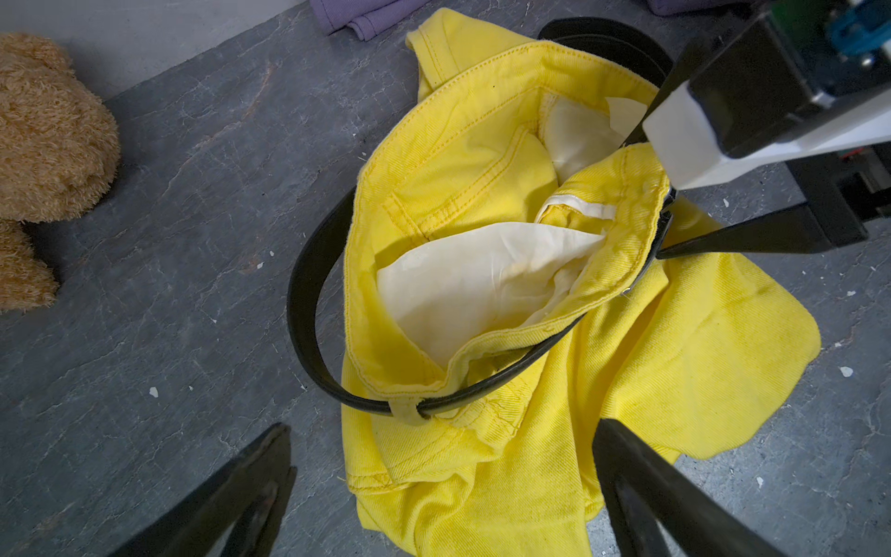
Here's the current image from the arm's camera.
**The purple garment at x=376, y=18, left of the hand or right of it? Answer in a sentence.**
The answer is left.

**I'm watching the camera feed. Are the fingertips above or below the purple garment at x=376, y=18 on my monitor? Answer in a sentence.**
The fingertips appear below the purple garment at x=376, y=18 in the picture.

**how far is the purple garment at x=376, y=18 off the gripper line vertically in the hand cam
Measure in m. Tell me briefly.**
Estimate: 0.158 m up.

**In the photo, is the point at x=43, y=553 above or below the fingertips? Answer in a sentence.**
In the photo, the point at x=43, y=553 is below the fingertips.

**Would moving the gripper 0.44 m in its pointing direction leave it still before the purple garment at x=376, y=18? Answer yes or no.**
No

